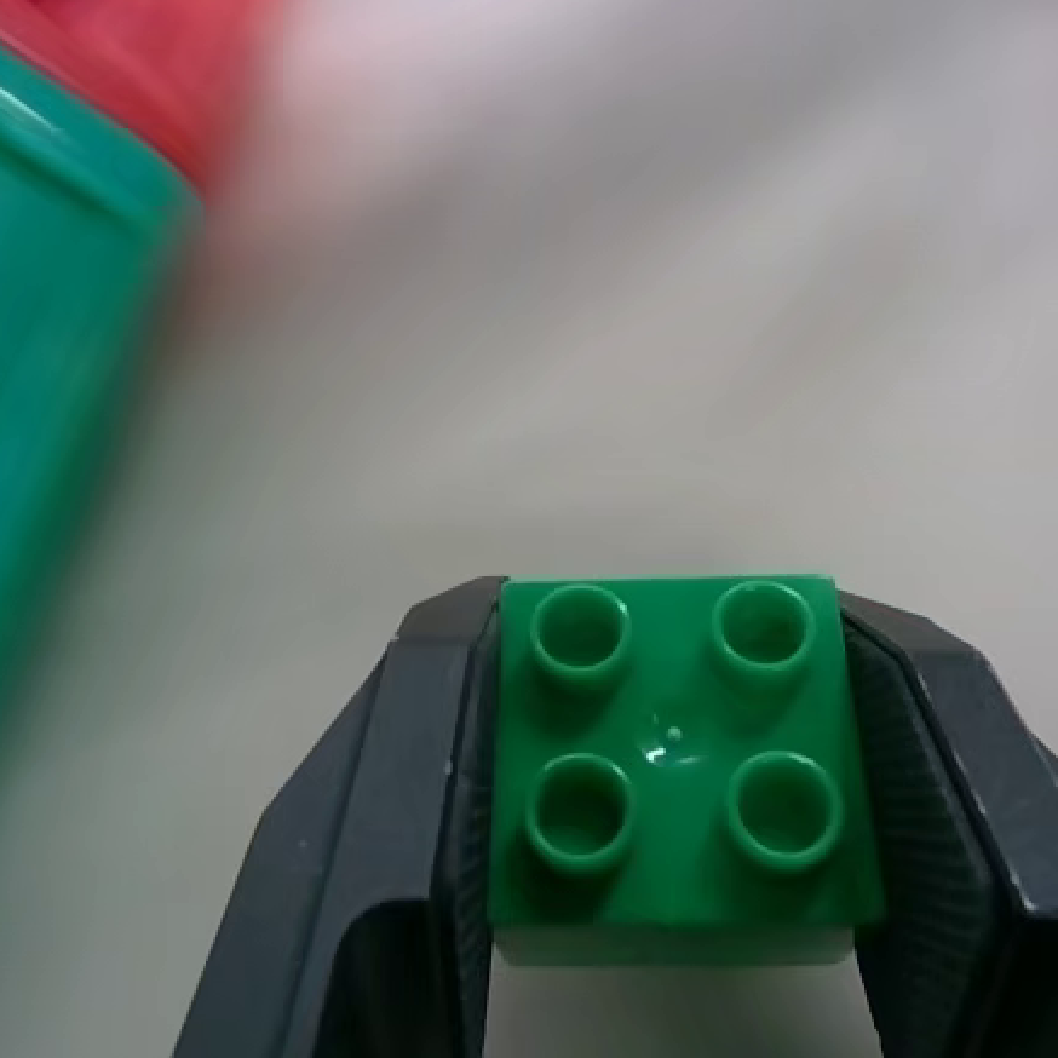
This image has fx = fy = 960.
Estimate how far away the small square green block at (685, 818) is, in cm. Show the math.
True size ≈ 3.2 cm
Opposite edges: (685, 579), (685, 964)
Size in the image = 964 − 579 = 385 px
Distance = focal length × true size / size in the image = 960 × 3.2 / 385 = 8.0 cm
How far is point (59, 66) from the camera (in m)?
0.135
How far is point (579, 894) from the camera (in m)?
0.073
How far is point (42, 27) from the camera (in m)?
0.135
